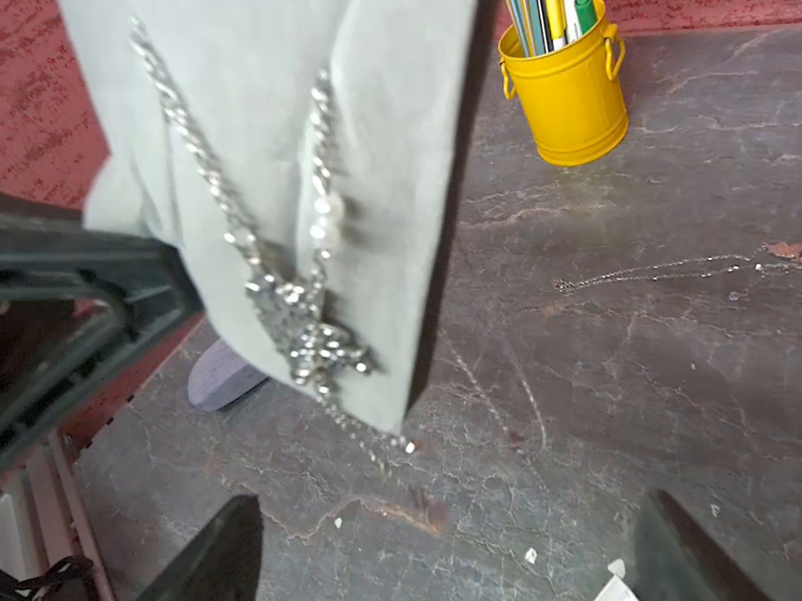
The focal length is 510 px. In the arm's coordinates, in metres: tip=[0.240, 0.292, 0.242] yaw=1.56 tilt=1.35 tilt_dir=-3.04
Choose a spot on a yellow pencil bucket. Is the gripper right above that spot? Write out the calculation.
Yellow pencil bucket: pixel (567, 85)
Going straight down, the gripper lands: below the image
Error right in the image ≈ 0.052 m
Error up in the image ≈ 0.373 m
Image right, in the arm's axes = (cos(yaw), sin(yaw)) = (cos(1.56), sin(1.56)) = (0.011, 1.000)
Image up, in the arm's axes = (-sin(yaw), cos(yaw)) = (-1.000, 0.011)
Move = error right * image right + error up * image up = 0.052 * (0.011, 1.000) + 0.373 * (-1.000, 0.011) = (-0.372, 0.056) m
Goal = tip + move = (0.240, 0.292) + (-0.372, 0.056) = (-0.132, 0.348) m
Distance to move = sqrt((-0.372)^2 + 0.056^2) = 0.376 m
Lined up (within 0.02 m)? 0.376 >= 0.02, so no
